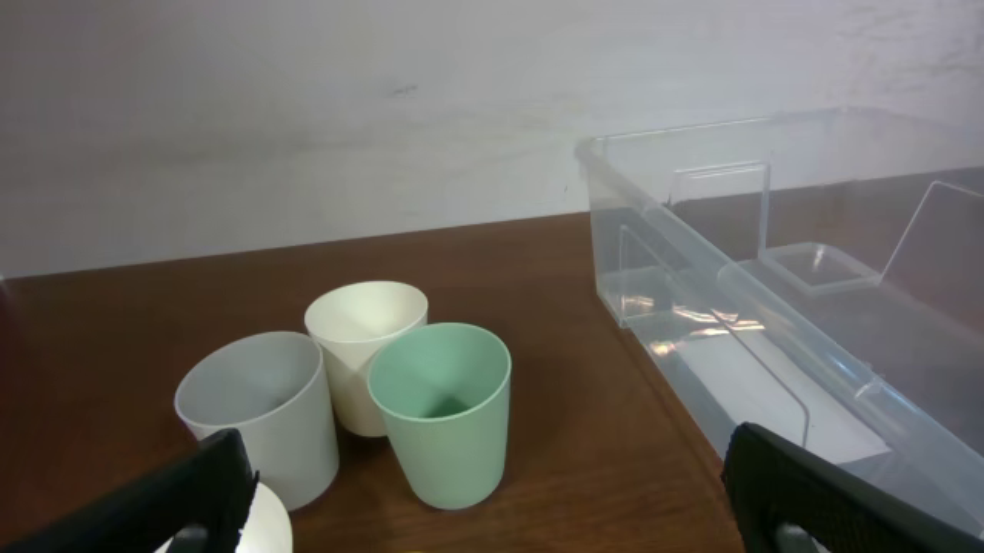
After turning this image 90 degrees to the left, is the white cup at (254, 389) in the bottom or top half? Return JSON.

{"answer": "bottom"}

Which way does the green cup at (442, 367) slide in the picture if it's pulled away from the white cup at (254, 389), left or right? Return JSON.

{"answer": "right"}

